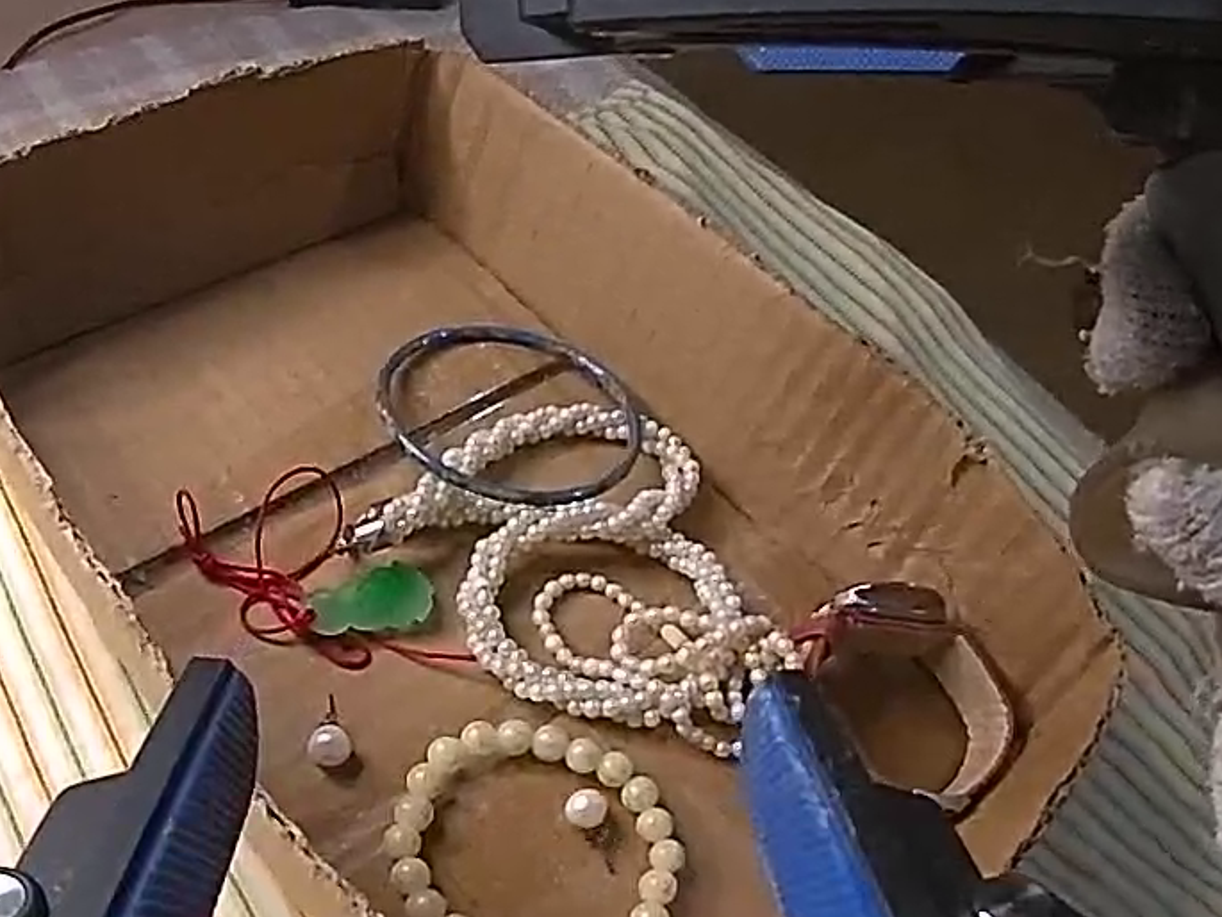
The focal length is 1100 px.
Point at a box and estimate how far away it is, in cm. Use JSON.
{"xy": [182, 293], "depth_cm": 30.4}
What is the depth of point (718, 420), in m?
0.289
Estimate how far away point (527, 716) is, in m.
0.235
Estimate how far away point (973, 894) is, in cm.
7.6
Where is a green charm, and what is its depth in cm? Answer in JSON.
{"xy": [391, 600], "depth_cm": 24.7}
